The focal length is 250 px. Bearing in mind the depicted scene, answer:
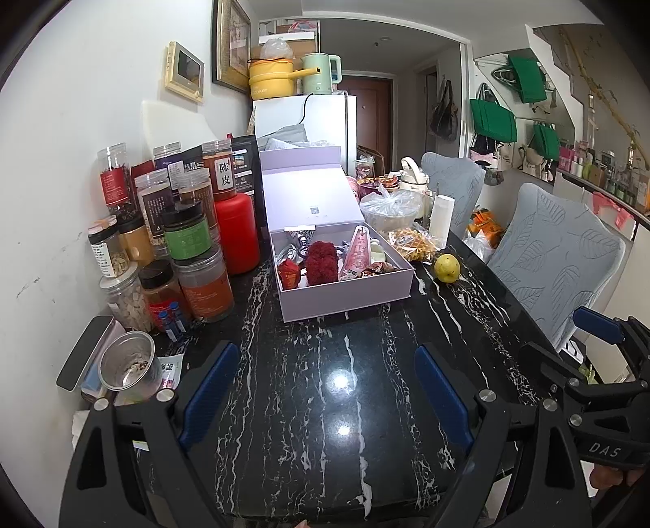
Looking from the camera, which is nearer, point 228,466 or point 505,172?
point 228,466

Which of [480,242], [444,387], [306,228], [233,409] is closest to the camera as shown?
[444,387]

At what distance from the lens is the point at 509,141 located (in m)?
1.402

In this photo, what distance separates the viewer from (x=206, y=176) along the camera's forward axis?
1.161 ft

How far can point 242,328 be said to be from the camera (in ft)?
1.210

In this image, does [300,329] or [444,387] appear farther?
[300,329]

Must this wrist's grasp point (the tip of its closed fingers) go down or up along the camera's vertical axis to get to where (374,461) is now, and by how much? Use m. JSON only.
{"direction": "down", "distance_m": 0.155}

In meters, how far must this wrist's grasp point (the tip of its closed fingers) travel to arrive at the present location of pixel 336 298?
0.252

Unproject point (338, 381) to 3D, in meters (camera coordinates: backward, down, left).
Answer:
(-0.289, 0.133, -0.019)

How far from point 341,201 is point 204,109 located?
23.57 inches

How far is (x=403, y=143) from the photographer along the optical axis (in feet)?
10.735

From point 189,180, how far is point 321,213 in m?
0.311

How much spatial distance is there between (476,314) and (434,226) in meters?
0.269

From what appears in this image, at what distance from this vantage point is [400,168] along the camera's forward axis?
3.556 metres

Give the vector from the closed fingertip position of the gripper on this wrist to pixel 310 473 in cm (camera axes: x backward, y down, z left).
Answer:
(-6.0, 16.3, 1.2)

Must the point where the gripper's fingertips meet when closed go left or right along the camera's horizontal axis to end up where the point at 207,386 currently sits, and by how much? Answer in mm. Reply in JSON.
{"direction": "left", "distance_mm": 43}

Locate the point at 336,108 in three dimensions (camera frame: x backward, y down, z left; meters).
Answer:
(-1.019, -0.811, -0.066)

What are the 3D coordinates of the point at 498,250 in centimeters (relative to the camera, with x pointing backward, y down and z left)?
(-68.8, -8.2, -59.0)

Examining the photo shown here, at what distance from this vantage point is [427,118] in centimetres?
254.1

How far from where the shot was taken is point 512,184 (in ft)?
5.838

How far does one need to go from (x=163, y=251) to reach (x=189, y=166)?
8.64 inches

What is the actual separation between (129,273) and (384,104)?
13.871 feet

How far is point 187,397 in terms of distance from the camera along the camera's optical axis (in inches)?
2.74

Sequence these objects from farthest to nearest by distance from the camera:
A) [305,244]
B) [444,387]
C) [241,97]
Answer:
[241,97] > [305,244] > [444,387]

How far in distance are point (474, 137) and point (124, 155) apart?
227.6 cm

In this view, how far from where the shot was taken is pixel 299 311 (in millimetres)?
376

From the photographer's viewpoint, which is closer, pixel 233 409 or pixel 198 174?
pixel 233 409
